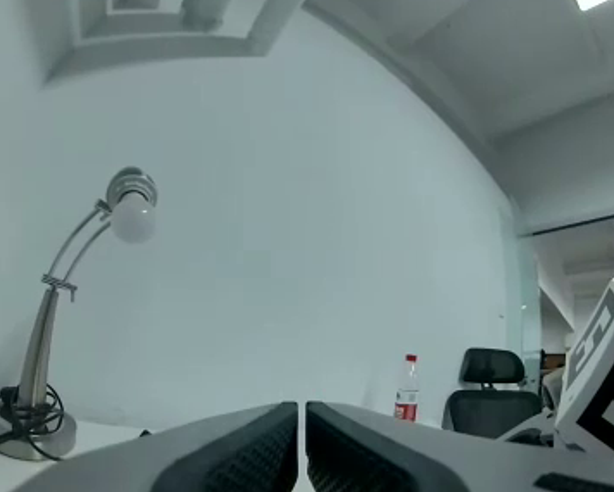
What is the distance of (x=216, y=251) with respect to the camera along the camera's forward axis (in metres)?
0.578

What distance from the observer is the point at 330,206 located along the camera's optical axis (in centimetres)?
80.1

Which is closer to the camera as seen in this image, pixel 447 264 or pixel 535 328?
pixel 447 264

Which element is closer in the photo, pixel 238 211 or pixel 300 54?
pixel 238 211

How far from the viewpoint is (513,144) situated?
252.9 cm

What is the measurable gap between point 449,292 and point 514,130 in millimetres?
2762

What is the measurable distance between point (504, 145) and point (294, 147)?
3.135m

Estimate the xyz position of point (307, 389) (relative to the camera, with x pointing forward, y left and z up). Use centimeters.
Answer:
(61.1, -0.4, -37.0)

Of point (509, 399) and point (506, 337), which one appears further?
point (506, 337)

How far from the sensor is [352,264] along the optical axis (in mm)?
793

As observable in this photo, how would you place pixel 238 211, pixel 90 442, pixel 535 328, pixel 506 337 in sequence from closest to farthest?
1. pixel 90 442
2. pixel 238 211
3. pixel 506 337
4. pixel 535 328

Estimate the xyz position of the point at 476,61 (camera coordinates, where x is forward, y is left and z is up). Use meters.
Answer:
(1.990, -1.594, 1.784)

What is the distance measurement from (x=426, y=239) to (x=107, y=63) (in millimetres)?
1259

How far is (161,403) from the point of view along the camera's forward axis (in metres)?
0.427

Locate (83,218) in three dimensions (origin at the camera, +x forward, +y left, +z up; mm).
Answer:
(438, 458, 69)

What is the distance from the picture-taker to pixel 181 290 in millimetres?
515

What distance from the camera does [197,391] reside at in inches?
18.64

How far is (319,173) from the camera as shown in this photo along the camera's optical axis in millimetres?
813

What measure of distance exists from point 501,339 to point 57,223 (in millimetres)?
2088

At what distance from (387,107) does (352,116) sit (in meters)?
0.301

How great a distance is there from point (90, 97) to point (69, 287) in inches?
19.83

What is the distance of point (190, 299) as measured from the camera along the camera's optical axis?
0.520 meters

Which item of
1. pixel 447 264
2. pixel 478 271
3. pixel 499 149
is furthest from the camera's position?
pixel 499 149
